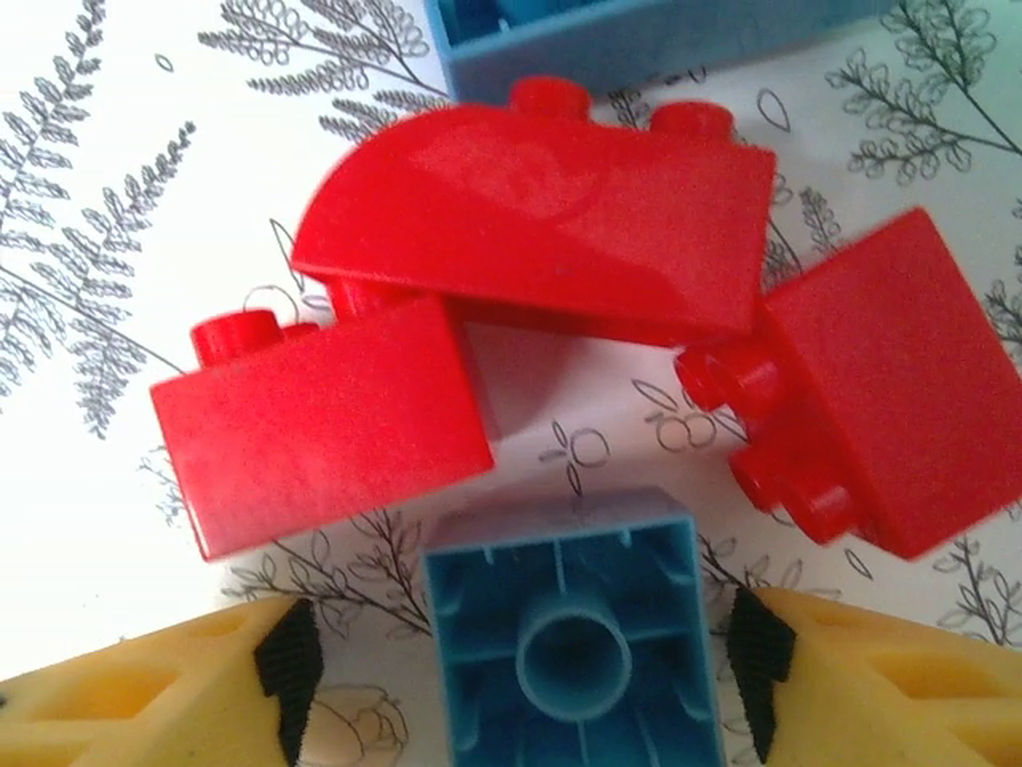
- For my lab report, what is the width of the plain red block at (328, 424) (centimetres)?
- 1.9 centimetres
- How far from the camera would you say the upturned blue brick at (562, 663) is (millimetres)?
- 79 millimetres
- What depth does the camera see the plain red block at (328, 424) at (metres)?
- 0.063 metres
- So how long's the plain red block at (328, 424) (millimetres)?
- 31 millimetres
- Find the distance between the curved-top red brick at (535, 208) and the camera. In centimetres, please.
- 6.2 centimetres
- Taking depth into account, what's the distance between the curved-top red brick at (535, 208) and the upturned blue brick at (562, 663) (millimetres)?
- 56 millimetres
